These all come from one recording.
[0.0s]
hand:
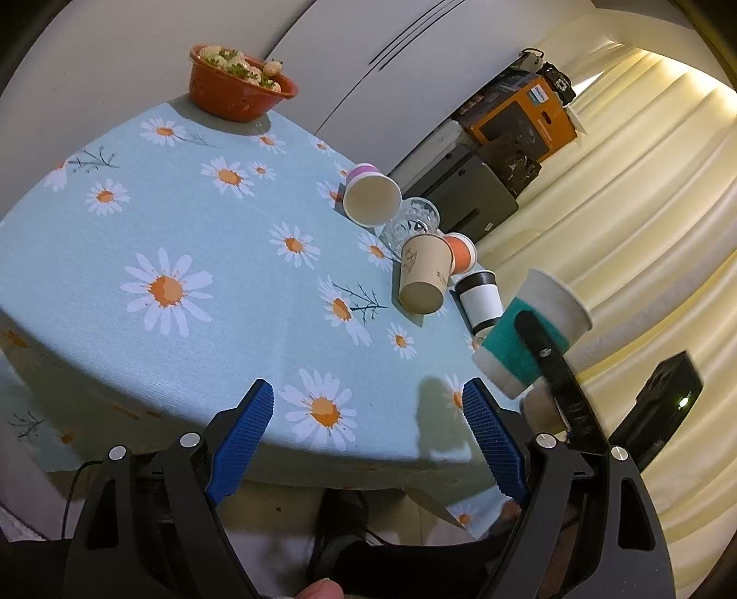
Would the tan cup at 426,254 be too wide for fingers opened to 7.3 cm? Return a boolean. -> false
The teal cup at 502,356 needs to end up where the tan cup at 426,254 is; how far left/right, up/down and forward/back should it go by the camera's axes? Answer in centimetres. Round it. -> left 3 cm, then up 10 cm, then forward 13 cm
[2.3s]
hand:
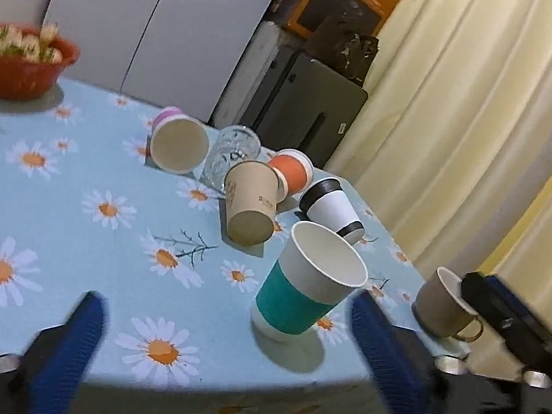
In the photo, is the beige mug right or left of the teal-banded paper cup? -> right
